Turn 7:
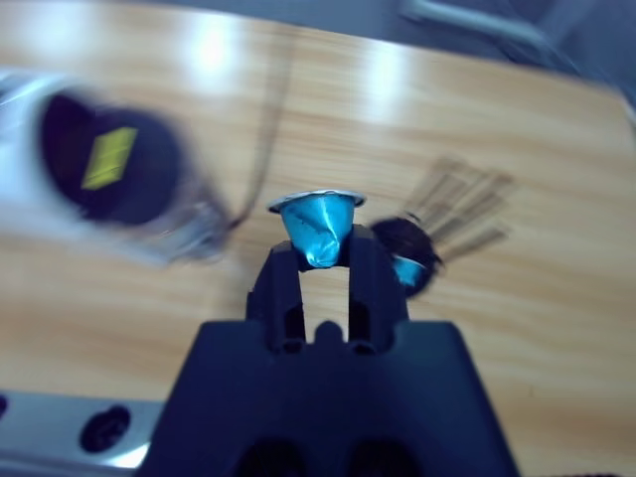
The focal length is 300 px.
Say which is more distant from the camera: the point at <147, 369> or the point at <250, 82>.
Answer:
The point at <250, 82>.
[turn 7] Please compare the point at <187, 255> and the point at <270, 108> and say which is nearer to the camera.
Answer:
The point at <187, 255>.
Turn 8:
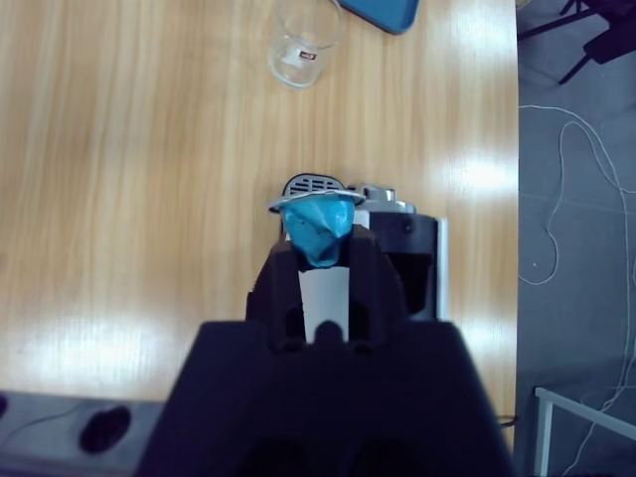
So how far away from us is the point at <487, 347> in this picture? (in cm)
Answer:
Approx. 47.8 cm.
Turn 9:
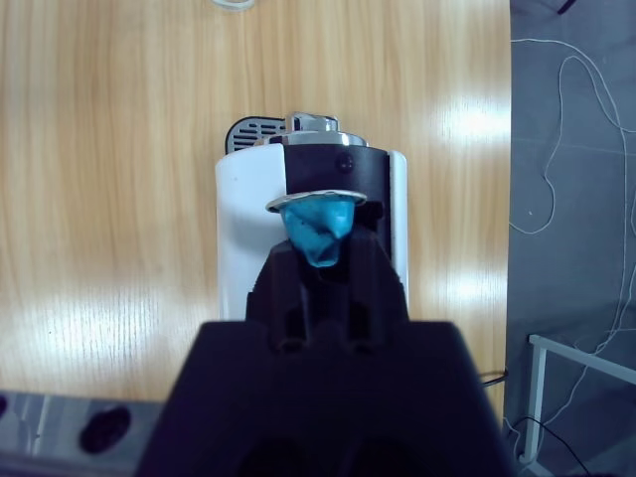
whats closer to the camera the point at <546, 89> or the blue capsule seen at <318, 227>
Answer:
The blue capsule seen at <318, 227>.
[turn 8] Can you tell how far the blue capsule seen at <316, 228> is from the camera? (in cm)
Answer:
Approx. 11.4 cm.
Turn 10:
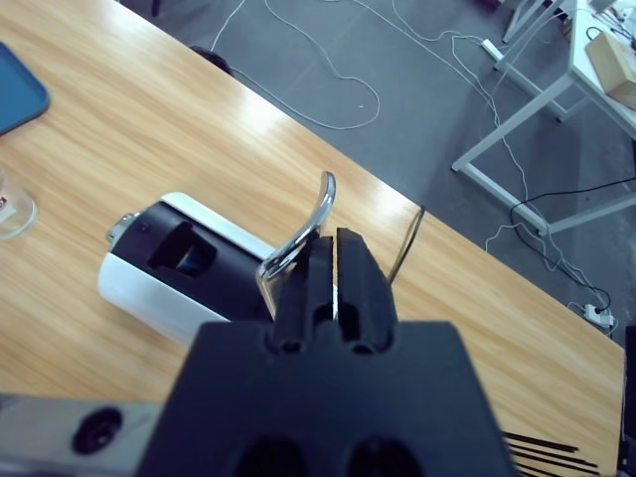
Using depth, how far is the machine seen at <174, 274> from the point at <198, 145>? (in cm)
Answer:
Approx. 35.2 cm.
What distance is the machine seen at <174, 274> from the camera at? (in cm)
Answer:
Approx. 20.4 cm.
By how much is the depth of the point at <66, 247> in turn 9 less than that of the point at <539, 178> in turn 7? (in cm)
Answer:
17.7 cm.
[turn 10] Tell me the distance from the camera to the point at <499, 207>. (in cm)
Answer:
Approx. 183.4 cm.
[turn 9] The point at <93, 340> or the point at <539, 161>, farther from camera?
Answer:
The point at <539, 161>.
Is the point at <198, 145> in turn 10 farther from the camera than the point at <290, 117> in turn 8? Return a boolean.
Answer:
True
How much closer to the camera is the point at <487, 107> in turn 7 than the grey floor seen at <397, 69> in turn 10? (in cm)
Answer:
147.7 cm.
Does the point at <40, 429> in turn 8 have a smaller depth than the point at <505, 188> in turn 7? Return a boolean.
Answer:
True
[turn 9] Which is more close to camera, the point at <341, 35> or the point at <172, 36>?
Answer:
The point at <172, 36>.
